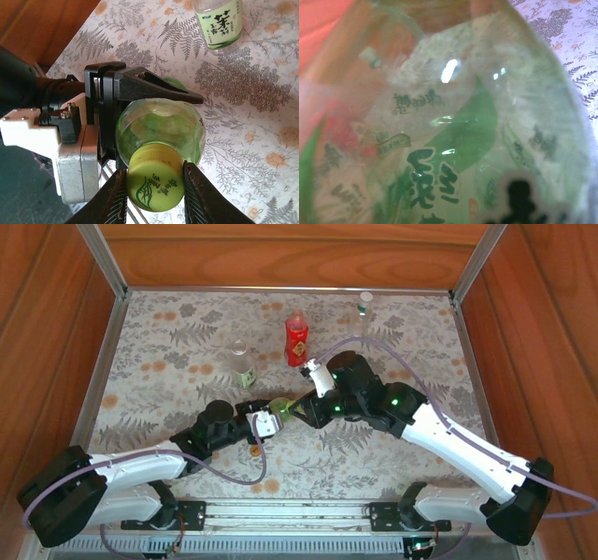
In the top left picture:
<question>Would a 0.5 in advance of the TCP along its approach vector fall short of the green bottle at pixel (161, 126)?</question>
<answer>yes</answer>
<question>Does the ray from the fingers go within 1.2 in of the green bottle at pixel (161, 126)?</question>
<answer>yes</answer>
